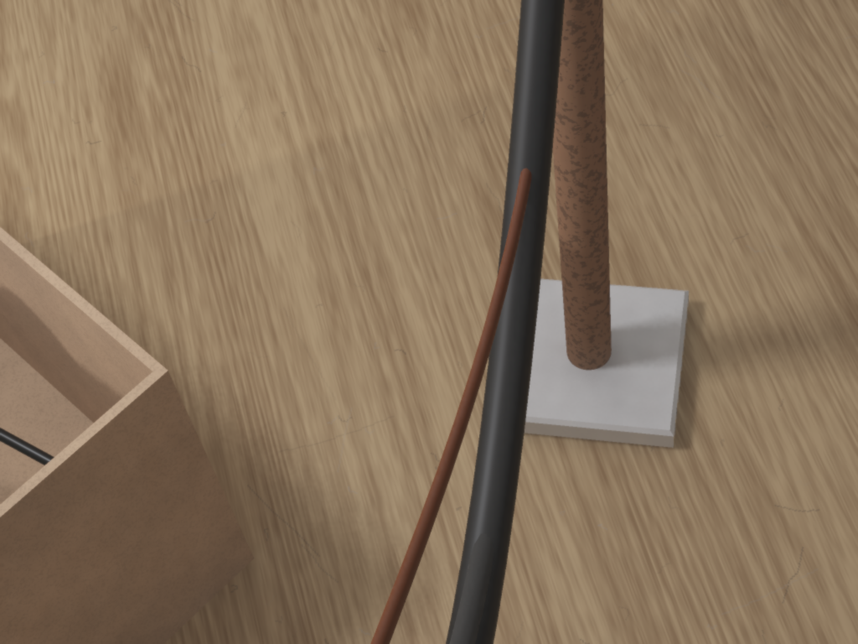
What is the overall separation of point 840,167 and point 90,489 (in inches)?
17.42

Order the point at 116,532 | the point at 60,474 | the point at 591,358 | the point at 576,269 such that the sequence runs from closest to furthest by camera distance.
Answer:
the point at 60,474 → the point at 116,532 → the point at 576,269 → the point at 591,358

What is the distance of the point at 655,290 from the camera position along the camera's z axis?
807 mm

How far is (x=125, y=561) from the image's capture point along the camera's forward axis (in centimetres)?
68.1

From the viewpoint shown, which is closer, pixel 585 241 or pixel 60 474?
pixel 60 474

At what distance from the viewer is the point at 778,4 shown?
3.033 feet

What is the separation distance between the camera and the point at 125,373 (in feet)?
2.192

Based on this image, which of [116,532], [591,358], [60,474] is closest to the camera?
[60,474]

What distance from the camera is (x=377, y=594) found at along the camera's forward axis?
0.749 m

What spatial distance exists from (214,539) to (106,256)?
8.47 inches

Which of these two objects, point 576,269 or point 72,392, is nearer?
point 576,269

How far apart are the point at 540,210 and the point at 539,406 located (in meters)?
0.282

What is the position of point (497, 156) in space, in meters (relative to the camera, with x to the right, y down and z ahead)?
(0.038, -0.091, 0.885)

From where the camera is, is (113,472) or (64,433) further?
(64,433)

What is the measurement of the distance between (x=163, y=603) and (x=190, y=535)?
39 millimetres

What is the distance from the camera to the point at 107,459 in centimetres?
62.8

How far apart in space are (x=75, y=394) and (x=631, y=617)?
0.291 meters

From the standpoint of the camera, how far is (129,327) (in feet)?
2.783

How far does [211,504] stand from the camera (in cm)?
70.8

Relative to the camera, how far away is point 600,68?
614 mm

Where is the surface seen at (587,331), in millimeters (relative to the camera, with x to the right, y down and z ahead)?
(75, 5, 757)

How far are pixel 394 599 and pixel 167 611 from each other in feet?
1.318

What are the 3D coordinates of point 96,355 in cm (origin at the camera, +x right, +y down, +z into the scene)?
(-14.2, 1.4, 68.8)
